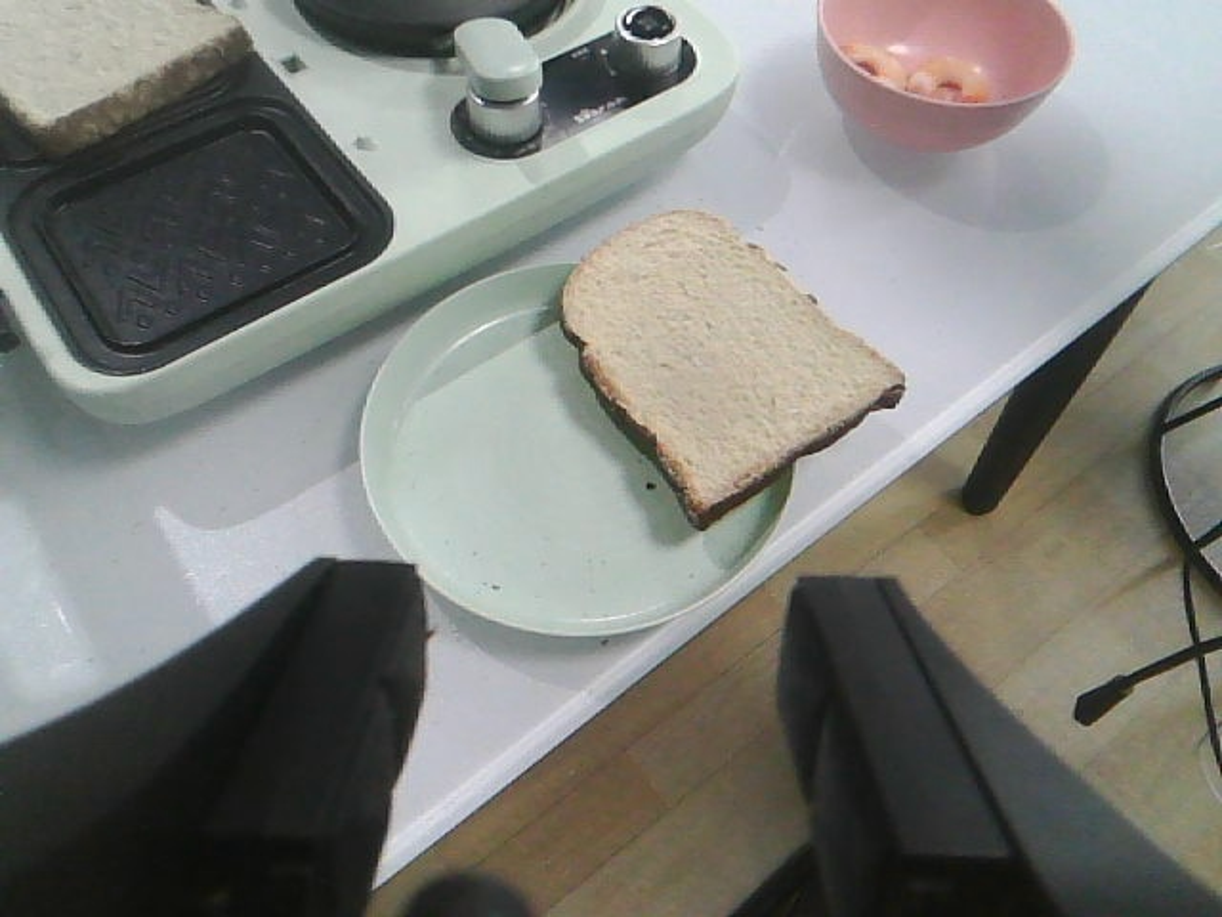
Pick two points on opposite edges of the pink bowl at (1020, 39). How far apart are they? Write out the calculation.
Actual span ≈ 12.0 cm
Opposite edges: (823, 75), (1062, 75)
Span in pixels = 1062 − 823 = 239 px
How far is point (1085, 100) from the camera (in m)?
0.560
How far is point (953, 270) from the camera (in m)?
0.484
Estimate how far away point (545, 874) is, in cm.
102.5
